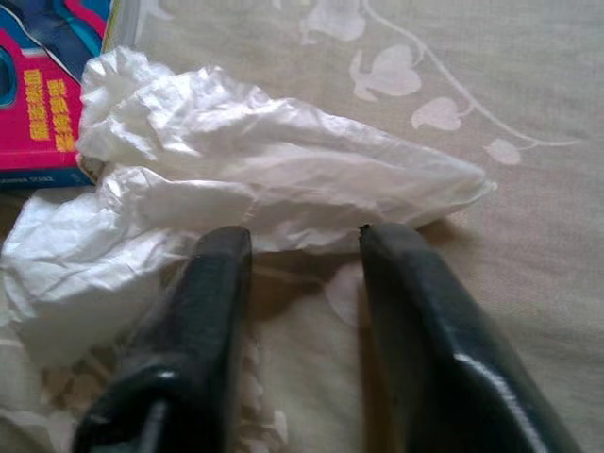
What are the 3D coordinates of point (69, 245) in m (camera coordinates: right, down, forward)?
(-0.062, 0.006, 0.100)

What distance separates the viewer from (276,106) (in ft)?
0.385

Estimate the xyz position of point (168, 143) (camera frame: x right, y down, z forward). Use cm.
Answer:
(-3.9, -2.4, 11.0)

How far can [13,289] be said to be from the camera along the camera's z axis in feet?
0.316

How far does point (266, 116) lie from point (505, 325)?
0.092 m

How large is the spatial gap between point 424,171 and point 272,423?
0.291 feet

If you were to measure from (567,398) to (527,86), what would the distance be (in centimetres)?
9.3

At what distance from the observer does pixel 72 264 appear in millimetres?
98

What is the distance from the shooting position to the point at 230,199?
4.33 inches

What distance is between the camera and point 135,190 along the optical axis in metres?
0.113

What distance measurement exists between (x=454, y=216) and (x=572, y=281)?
0.037 meters

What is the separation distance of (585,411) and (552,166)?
6.8 cm

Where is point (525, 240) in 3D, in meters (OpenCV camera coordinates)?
(0.065, 0.004, 0.109)

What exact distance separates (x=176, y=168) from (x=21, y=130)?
53mm

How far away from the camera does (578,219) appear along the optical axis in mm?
109

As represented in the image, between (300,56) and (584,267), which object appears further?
(300,56)

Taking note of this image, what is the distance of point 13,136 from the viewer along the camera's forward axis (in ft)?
0.389

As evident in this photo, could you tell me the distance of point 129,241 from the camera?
11.3 cm

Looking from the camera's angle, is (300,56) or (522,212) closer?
(522,212)

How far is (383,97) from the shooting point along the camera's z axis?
12.3 cm
